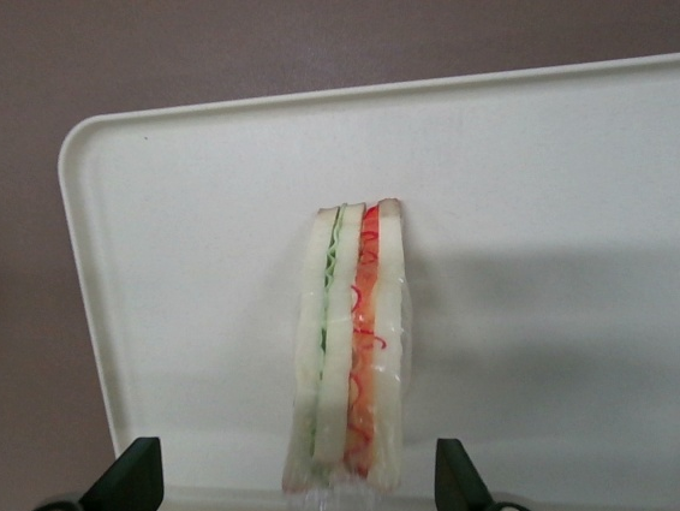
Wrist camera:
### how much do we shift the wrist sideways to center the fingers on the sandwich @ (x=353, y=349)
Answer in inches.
Right 0.8in.

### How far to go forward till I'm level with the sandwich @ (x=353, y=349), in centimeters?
Approx. 3.7cm.

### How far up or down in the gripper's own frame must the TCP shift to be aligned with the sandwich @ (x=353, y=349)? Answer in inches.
Up 0.9in.

